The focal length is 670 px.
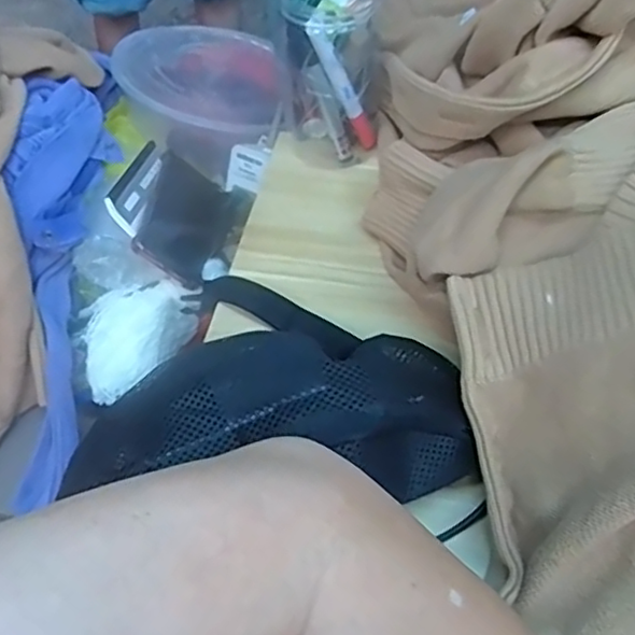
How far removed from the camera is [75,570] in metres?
0.183

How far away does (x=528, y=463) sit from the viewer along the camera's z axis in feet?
1.325

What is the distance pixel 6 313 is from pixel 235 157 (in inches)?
10.72

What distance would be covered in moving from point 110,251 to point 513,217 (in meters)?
0.385

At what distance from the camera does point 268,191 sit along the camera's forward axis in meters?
0.618

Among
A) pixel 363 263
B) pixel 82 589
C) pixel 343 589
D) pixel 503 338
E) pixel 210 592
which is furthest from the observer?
pixel 363 263

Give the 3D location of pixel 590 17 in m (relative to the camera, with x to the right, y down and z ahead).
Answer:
(0.177, -0.194, 0.431)

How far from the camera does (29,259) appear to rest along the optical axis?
2.098ft

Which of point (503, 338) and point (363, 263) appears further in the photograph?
point (363, 263)

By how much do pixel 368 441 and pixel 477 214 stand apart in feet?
0.552

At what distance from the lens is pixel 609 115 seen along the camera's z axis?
450 millimetres

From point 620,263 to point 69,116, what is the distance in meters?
0.527

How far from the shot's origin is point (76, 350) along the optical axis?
666 mm

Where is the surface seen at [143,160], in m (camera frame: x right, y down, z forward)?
(-0.186, -0.167, 0.711)

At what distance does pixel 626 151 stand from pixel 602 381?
0.152m

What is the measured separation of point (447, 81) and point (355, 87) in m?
0.104

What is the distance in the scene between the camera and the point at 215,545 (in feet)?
0.691

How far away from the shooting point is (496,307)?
1.430 feet

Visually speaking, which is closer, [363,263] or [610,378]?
[610,378]

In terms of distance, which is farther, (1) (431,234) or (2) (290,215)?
(2) (290,215)

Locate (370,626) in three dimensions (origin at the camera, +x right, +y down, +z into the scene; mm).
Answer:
(19, 109, 234)

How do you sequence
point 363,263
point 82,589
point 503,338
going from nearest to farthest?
point 82,589 → point 503,338 → point 363,263

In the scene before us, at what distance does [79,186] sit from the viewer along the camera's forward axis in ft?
2.218
